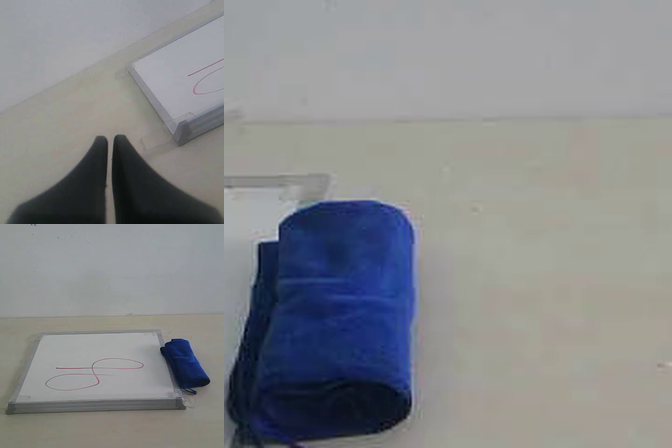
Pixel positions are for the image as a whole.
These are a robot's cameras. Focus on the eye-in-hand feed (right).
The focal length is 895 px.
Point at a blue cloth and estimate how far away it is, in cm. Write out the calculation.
Position in the image: (334, 314)
Edges: (245, 331), (411, 341)
Size in the image = sqrt((411 - 245)^2 + (341 - 331)^2) = 166 px
Actual size: about 7.9 cm
Depth = focal length * actual size / size in the image = 895 * 7.9 / 166 = 42.6 cm
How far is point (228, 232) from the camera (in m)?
0.53
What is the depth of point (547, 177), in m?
0.59
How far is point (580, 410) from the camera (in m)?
0.40
